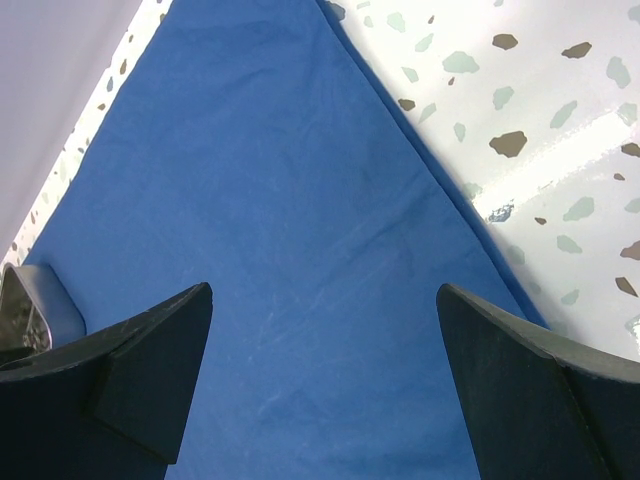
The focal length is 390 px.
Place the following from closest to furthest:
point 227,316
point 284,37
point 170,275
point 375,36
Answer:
point 375,36, point 284,37, point 227,316, point 170,275

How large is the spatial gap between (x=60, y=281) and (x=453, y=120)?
55.9 cm

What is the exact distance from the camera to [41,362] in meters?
0.076

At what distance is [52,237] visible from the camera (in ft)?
1.802

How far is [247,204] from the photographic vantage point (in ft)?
1.100

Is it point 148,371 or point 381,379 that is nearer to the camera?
point 148,371

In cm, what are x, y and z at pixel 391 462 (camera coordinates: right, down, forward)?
(4.5, 15.5, 27.9)

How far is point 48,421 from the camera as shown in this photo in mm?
63

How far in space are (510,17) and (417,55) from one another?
5.6 cm

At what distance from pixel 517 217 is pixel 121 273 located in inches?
16.70

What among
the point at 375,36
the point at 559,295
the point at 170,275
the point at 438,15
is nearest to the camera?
the point at 559,295

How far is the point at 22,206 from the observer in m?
0.602

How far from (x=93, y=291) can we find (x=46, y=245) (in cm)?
13.8

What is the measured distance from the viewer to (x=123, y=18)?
41.4 cm

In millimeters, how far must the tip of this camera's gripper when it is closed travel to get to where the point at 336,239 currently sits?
141

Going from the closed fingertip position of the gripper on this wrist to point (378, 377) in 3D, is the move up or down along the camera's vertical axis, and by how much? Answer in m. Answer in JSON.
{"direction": "down", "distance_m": 0.075}

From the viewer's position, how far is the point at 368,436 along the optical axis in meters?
0.287

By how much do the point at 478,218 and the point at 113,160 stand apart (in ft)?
1.314

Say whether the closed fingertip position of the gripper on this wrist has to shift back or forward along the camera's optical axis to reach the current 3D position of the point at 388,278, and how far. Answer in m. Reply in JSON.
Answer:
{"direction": "forward", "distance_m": 0.119}

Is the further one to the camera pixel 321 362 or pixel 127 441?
pixel 321 362

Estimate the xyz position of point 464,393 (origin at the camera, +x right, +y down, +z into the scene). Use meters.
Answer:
(0.043, 0.046, 0.123)

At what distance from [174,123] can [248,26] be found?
0.395 feet

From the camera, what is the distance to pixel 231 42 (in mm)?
328

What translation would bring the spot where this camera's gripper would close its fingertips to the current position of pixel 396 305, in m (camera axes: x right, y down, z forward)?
(0.048, 0.022, 0.118)

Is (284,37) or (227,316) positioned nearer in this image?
(284,37)

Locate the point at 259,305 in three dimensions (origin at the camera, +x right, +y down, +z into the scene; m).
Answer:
(-0.059, 0.051, 0.340)

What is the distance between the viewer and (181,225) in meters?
0.388
